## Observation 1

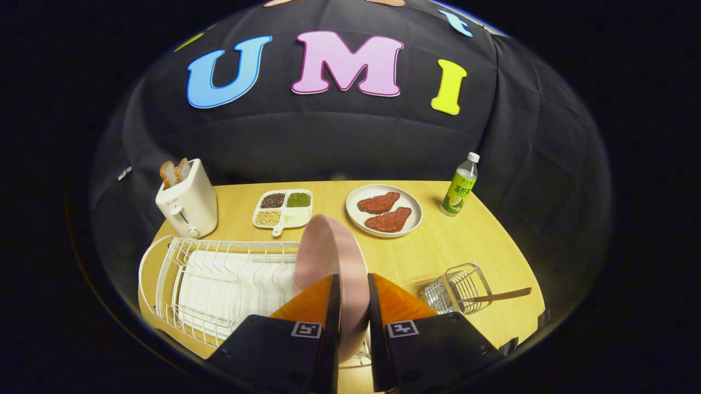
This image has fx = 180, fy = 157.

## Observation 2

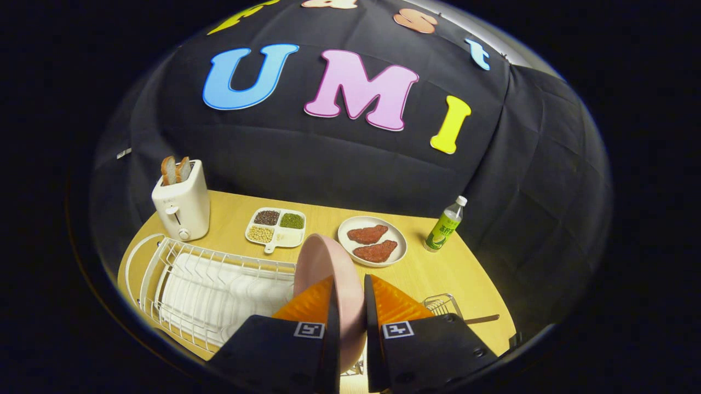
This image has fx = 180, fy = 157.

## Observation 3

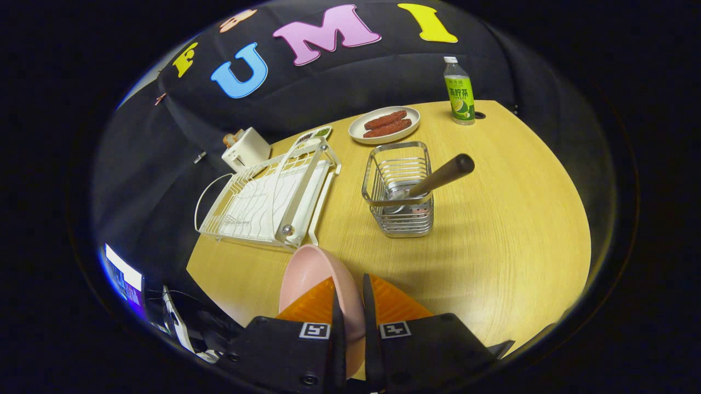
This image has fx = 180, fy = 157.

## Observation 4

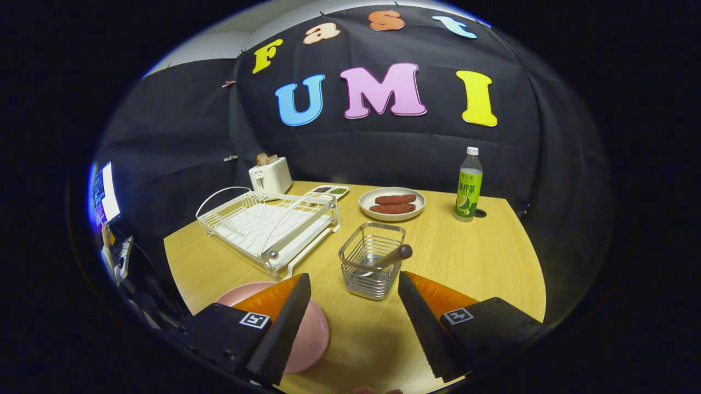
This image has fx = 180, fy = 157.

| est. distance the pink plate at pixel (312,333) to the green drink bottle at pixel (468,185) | 45.6cm |
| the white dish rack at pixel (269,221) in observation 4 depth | 51.1cm |
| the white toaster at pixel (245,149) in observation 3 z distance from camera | 50.6cm |
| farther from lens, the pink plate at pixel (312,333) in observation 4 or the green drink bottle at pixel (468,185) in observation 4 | the green drink bottle |
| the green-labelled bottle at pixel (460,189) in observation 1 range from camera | 40.4cm |
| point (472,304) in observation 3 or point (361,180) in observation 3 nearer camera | point (472,304) in observation 3 |
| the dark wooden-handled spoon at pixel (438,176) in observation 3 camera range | 11.8cm |
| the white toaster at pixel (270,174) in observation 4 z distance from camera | 62.6cm |
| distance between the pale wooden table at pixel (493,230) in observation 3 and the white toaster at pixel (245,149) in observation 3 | 69.6cm |
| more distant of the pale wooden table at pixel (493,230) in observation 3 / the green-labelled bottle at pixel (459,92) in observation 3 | the green-labelled bottle |
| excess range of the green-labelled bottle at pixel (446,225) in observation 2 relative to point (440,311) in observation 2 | 15.8cm |
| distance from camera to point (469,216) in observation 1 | 47.3cm |
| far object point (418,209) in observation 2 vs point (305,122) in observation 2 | point (418,209) in observation 2 |
